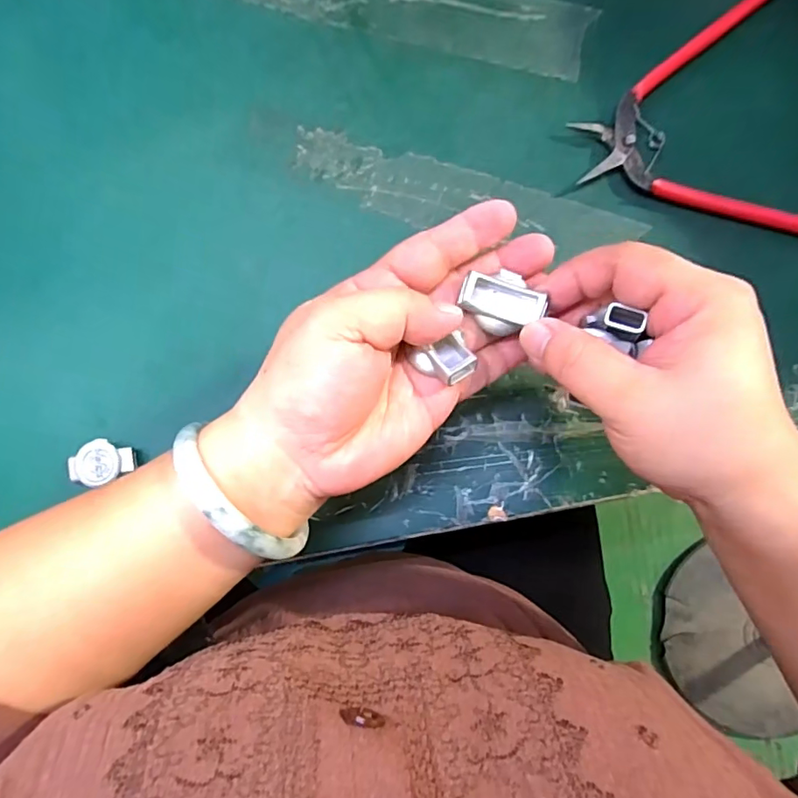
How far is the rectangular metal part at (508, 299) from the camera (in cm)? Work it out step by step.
Opposite edges: (456, 302), (548, 302)
Actual size ≈ 3.9 cm
Apparent size = 548 - 456 = 92 px
Focal length ≈ 530 px
Distance from the camera = focal length * actual size / apparent size = 530 * 3.9 / 92 = 22.5 cm
